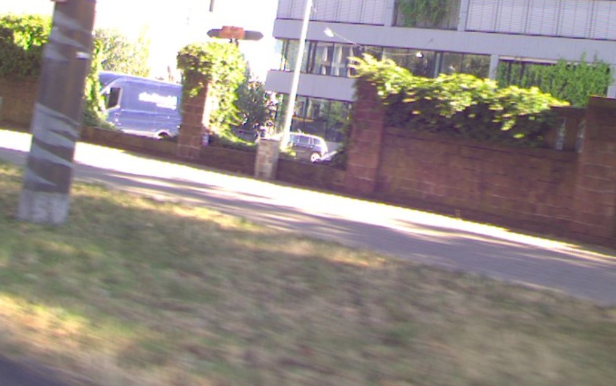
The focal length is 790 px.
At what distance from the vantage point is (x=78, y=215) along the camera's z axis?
9.45 m

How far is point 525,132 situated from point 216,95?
759cm

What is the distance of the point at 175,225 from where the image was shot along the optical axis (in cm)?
956

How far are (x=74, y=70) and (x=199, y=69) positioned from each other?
10.3 m

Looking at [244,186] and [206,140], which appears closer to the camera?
[244,186]

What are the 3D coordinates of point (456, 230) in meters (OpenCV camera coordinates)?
(2.50, 0.59, 13.32)

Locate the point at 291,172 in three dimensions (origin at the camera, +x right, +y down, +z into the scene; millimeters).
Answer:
(-367, -425, 17297)

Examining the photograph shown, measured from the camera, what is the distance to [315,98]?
189 ft

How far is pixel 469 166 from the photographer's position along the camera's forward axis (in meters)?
15.3

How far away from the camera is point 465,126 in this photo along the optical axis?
50.4ft

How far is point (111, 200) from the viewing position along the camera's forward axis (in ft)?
34.7

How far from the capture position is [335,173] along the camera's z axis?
1672cm

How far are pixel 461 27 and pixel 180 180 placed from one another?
131ft

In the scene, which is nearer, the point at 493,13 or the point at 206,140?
the point at 206,140

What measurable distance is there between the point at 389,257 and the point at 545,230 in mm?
6091

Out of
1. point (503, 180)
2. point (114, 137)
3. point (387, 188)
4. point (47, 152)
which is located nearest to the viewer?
point (47, 152)

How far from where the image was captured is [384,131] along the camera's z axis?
16268mm

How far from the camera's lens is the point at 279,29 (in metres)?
58.9

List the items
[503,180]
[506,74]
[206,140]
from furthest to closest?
1. [506,74]
2. [206,140]
3. [503,180]

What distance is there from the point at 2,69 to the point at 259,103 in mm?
51574

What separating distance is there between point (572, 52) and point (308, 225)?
133 ft

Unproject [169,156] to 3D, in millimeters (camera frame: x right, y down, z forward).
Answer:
(-3350, -857, 19178)

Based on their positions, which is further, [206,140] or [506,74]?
[506,74]
